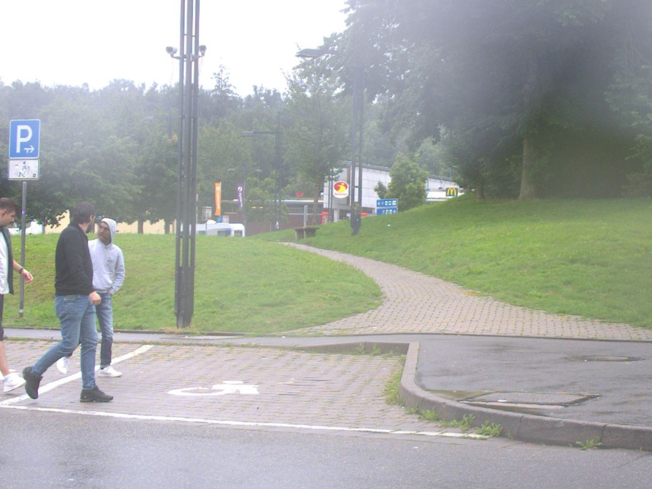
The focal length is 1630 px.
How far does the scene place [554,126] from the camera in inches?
1807

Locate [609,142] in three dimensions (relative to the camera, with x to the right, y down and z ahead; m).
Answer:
(8.62, -3.08, 49.59)

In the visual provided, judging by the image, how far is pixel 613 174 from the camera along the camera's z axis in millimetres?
49760

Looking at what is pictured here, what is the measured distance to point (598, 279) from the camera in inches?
1086

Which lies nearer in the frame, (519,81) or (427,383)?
(427,383)

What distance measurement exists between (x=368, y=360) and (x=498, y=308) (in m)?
6.03

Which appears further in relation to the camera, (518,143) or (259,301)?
(518,143)

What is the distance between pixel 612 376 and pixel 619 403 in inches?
88.9

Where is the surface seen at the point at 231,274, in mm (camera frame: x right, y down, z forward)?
(-1581, 508, 27158)

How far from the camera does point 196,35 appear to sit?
75.8 ft

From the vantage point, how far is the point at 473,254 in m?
34.1

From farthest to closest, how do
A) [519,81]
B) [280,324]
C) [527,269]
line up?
[519,81]
[527,269]
[280,324]

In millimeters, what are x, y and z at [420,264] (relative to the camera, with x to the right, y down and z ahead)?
(2034, 437, 35243)

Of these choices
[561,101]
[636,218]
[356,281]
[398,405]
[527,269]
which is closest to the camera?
[398,405]

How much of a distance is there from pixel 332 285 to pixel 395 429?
13.5m

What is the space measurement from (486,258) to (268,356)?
14.1 metres

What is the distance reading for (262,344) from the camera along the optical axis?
20.0 meters

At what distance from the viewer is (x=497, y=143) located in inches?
1968

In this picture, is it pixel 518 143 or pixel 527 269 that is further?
pixel 518 143

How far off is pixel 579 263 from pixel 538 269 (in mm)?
744

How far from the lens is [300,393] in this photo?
52.0ft

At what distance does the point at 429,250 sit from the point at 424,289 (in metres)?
9.84

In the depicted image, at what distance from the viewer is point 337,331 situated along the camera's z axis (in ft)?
72.4
